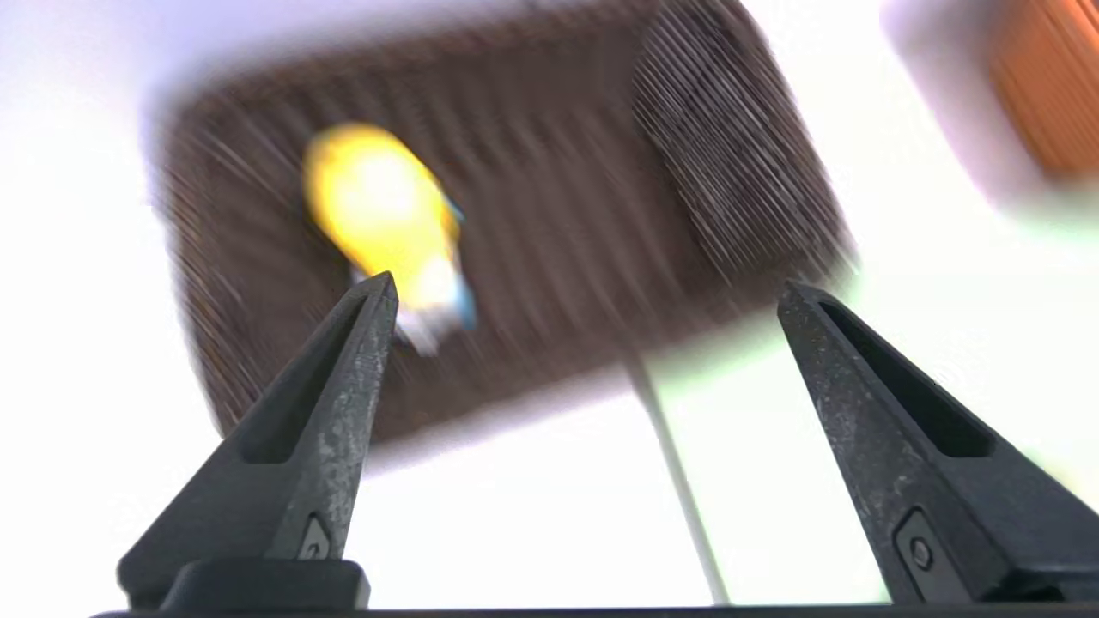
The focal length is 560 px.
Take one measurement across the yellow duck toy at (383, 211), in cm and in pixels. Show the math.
True size: about 14.1 cm
Endpoints: (325, 132), (469, 327)
Size in pixels = sqrt((469 - 325)^2 + (327 - 132)^2) = 242 px
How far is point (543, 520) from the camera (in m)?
0.32
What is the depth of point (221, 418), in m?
0.23
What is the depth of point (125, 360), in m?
0.34
